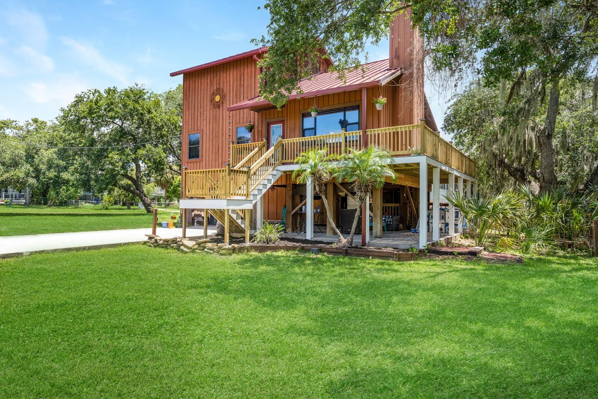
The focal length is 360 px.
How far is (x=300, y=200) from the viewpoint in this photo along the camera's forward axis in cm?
1476

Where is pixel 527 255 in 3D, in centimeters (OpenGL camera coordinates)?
(587, -143, -920)

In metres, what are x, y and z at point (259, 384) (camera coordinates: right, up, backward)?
(-0.31, -1.45, -2.82)

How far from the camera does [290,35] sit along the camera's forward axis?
808 cm

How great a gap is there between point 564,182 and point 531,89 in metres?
6.77

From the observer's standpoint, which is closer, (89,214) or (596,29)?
(596,29)

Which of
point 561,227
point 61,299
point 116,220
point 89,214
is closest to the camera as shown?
point 61,299

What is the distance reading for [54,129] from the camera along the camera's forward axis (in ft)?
140

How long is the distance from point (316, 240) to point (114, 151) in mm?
21275

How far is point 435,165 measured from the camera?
1057cm

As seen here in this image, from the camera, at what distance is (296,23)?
7.98 m

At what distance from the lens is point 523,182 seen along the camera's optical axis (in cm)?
1573

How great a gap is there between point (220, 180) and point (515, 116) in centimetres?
969

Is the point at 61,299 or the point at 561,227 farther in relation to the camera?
the point at 561,227

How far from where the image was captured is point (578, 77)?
9.21 metres

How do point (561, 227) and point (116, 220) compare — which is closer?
point (561, 227)

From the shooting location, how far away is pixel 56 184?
3469cm

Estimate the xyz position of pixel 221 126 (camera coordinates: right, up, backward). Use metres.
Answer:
(-3.61, 3.38, -16.62)

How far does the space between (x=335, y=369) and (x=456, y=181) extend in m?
17.3

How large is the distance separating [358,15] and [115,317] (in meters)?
7.07

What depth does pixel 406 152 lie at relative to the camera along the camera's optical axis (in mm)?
9953

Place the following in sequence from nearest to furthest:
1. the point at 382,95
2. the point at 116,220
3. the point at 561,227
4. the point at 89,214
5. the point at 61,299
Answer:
1. the point at 61,299
2. the point at 561,227
3. the point at 382,95
4. the point at 116,220
5. the point at 89,214

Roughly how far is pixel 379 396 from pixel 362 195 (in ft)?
23.0
